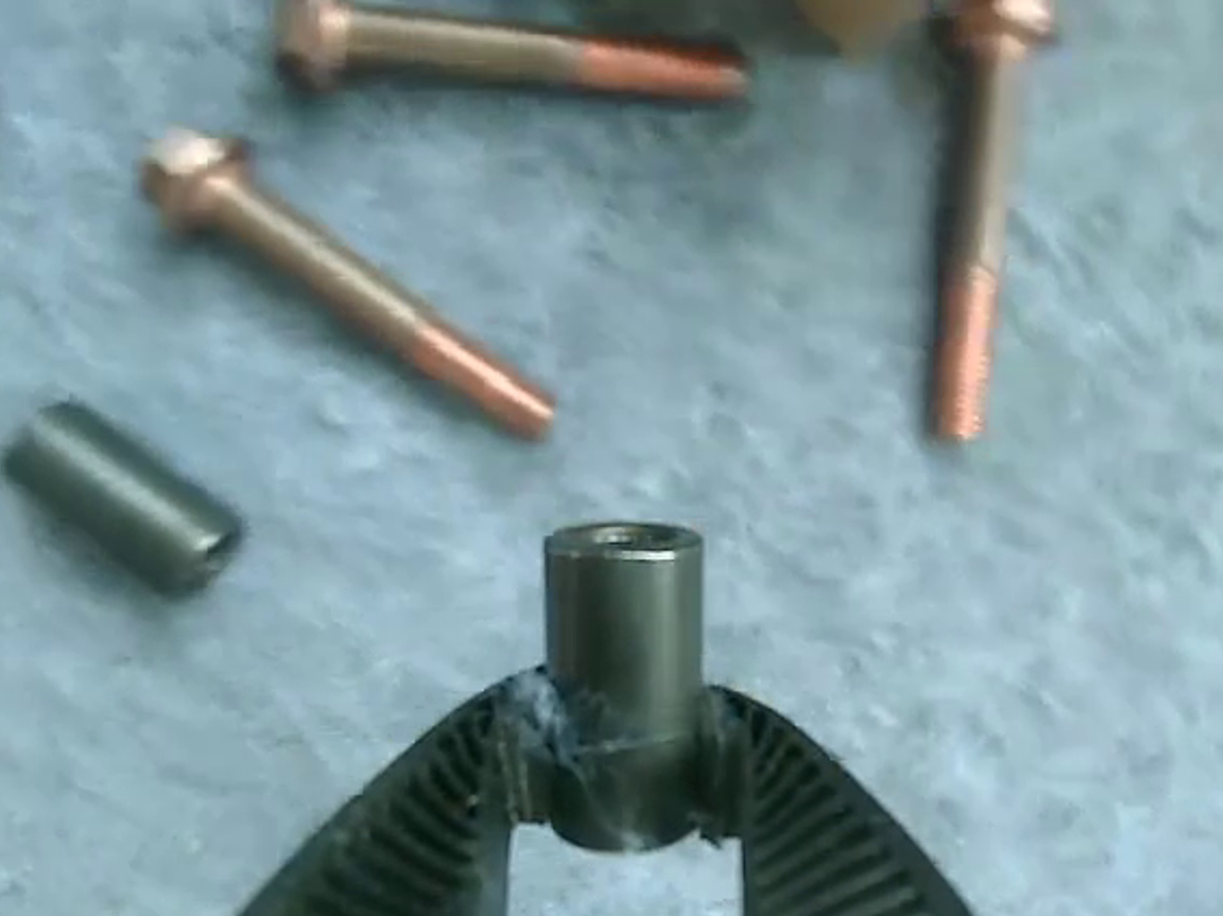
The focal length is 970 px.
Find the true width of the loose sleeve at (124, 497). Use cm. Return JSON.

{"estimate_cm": 1.6}

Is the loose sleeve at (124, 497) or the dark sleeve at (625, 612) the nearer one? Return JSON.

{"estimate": "dark sleeve"}

